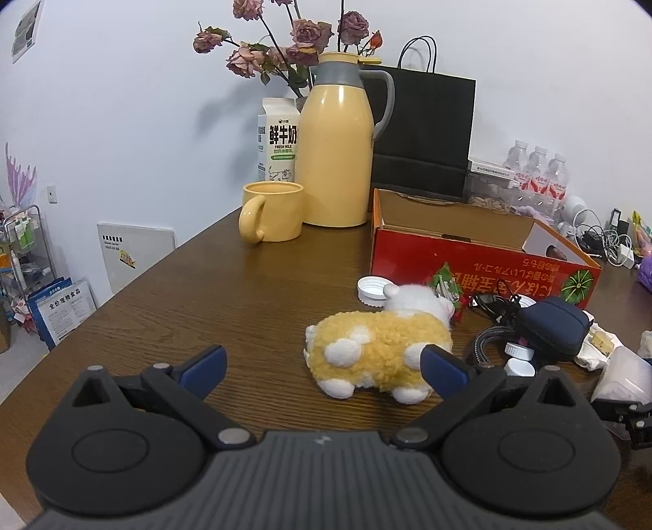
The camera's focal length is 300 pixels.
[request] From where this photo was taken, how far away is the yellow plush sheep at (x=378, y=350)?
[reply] Estimated at 18.2 centimetres.
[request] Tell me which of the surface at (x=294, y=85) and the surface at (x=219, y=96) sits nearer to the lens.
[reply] It's the surface at (x=294, y=85).
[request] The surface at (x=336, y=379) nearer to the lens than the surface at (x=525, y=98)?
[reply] Yes
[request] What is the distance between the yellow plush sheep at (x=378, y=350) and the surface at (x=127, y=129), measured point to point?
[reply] Straight line: 104.6 centimetres.
